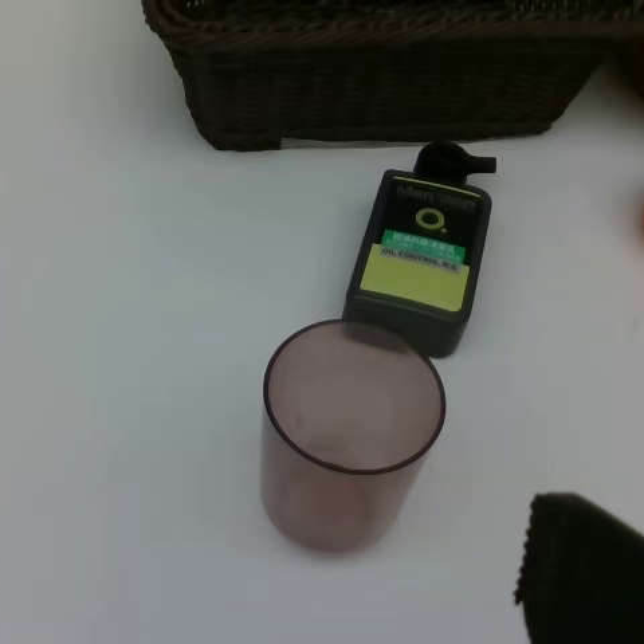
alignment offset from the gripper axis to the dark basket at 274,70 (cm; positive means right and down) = [2.3, -2.7]
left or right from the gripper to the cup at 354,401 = right
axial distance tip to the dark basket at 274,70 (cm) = 39.3
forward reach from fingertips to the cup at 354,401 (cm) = 21.8
